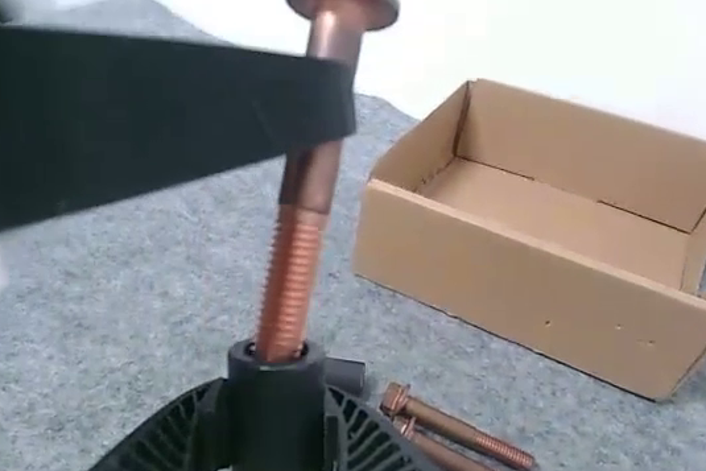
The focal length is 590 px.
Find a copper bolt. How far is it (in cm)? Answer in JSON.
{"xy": [397, 401], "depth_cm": 28.6}
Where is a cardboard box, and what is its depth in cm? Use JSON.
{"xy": [553, 222], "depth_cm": 43.3}
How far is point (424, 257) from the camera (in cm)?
33.9
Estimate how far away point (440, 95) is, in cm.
52.6
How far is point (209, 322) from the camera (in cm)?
33.4
